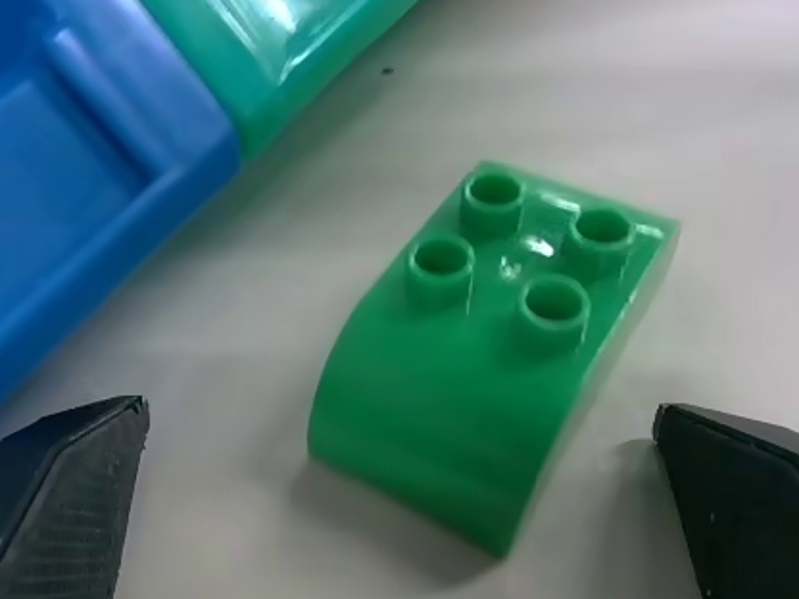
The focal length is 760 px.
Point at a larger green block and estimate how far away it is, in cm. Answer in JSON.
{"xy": [469, 358], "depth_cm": 9.3}
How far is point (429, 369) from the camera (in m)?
0.094
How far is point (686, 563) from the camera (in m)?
0.091
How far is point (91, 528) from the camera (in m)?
0.082
